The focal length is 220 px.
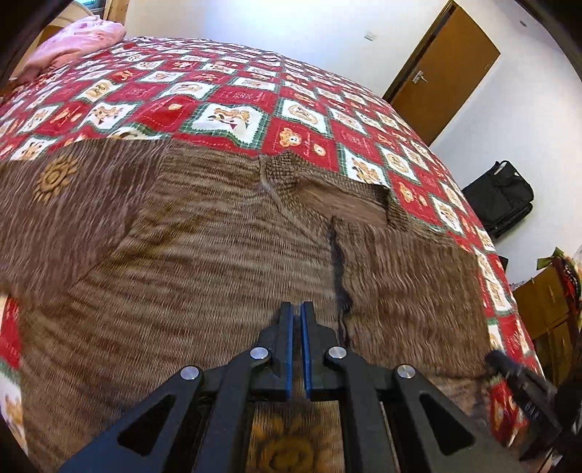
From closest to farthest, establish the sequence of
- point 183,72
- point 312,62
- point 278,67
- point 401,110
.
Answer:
point 183,72
point 278,67
point 312,62
point 401,110

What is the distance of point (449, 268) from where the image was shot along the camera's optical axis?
0.703 feet

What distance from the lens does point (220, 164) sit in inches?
6.49

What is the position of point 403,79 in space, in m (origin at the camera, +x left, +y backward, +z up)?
(-1.068, -1.490, 1.650)

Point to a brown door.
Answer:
[444,69]

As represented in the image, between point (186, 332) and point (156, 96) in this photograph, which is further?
point (156, 96)

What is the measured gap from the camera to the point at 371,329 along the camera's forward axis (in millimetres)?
140

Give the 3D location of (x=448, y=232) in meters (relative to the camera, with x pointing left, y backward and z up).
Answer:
(-0.252, -0.300, 0.030)

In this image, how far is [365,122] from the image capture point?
0.438 meters

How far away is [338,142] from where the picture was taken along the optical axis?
0.979 feet

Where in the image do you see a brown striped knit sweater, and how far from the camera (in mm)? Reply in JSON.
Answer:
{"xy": [200, 262], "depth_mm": 125}

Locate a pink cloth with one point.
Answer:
[76, 40]

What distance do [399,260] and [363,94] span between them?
795 millimetres

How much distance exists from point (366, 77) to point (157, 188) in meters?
2.290

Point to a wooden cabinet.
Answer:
(546, 309)

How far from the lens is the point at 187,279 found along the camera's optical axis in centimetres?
11.6

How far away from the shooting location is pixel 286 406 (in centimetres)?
9.7

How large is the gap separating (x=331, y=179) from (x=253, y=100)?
0.581ft

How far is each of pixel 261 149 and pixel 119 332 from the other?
0.677 ft

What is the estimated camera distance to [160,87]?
0.245 m

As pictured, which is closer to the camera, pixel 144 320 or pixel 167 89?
pixel 144 320
